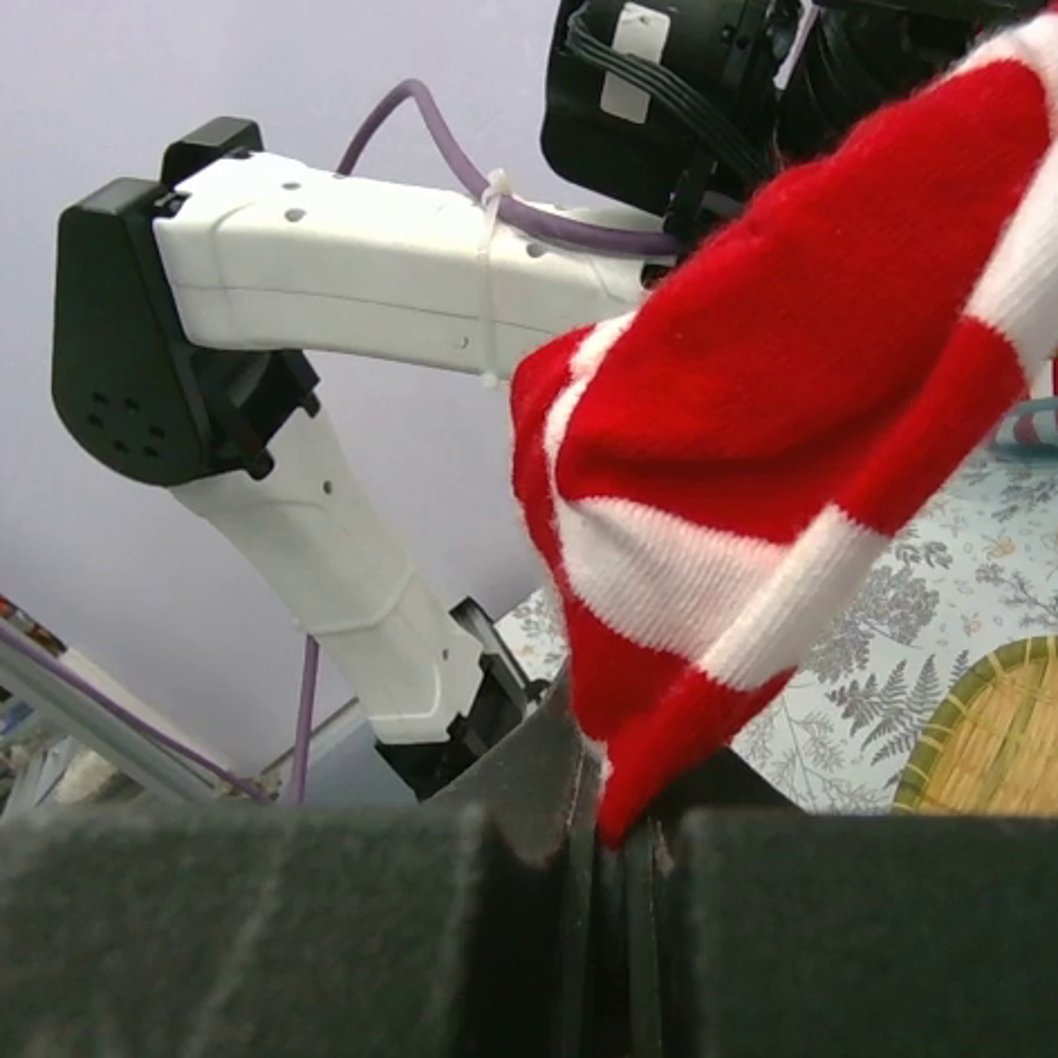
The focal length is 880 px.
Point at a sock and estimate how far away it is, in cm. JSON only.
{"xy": [727, 447], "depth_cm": 7.8}
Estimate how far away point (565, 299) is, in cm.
28.8
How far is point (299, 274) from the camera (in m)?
0.305
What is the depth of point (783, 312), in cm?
7.5
